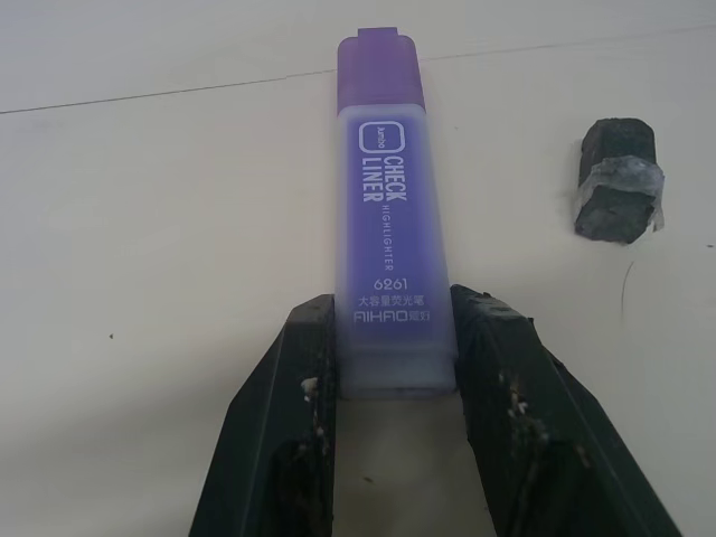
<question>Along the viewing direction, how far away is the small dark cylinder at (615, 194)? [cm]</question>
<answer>10.9 centimetres.</answer>
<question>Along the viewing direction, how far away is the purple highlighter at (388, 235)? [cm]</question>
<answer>10.1 centimetres.</answer>
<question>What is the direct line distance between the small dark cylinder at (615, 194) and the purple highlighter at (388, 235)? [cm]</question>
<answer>5.9 centimetres.</answer>
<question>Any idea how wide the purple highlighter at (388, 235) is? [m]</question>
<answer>0.024 metres.</answer>
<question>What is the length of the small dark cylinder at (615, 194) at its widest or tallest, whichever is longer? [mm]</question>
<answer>33 millimetres.</answer>
